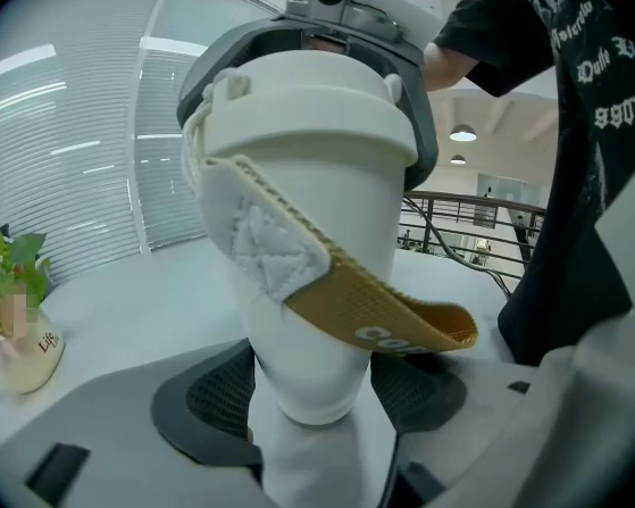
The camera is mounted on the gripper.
Q1. Distance between point (x=166, y=257) and the lid at (x=306, y=100) please
A1. They're about 656 millimeters apart.

Q2. Between point (x=261, y=376) and the lid at (x=306, y=100), which is at greater depth?
A2. Point (x=261, y=376).

Q3. Judging from the image, how far is point (x=440, y=184) from point (x=465, y=238)?
A3. approx 1157 millimeters

Q4. Camera-to-point (x=306, y=392) range?
A4. 71 millimeters, roughly.

Q5. please estimate depth for point (x=291, y=383)
A5. Around 70 millimeters.

Q6. How far back from the lens is point (x=440, y=184)?
A6. Somewhere near 2675 millimeters.

